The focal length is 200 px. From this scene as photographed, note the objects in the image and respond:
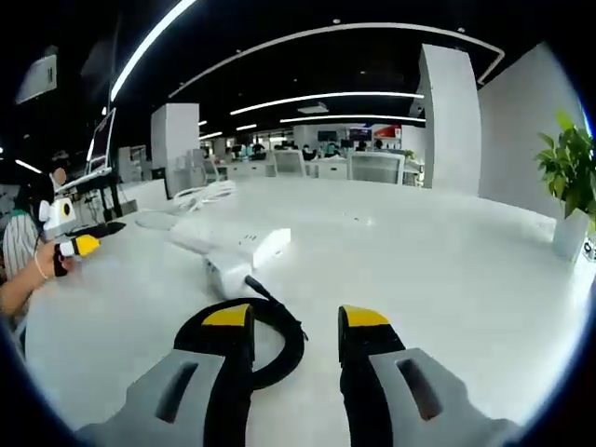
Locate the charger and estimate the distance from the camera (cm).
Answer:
[226, 275], 17.0 cm

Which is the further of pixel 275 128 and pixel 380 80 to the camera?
pixel 275 128

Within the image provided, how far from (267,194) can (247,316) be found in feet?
1.961

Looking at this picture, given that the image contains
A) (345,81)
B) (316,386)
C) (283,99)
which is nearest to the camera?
(316,386)

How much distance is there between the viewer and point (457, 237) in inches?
11.67

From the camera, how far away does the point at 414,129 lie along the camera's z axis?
402.3 cm

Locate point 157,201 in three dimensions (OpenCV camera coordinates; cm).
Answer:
(-154.9, -23.6, 179.1)

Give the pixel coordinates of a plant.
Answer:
(571, 178)

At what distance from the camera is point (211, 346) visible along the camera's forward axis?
0.062m

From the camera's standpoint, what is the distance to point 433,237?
30.7 cm

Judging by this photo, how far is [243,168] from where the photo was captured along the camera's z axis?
294.8cm

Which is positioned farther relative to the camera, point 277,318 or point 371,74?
point 371,74

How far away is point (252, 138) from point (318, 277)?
16.974 ft

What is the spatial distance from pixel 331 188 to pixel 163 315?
69.7 cm

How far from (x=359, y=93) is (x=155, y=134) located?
511.4cm

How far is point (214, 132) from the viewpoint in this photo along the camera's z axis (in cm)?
471.1

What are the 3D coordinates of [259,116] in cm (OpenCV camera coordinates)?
(-96.0, -271.4, 446.3)

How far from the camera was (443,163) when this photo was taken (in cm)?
189.8

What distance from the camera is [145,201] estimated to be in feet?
5.439
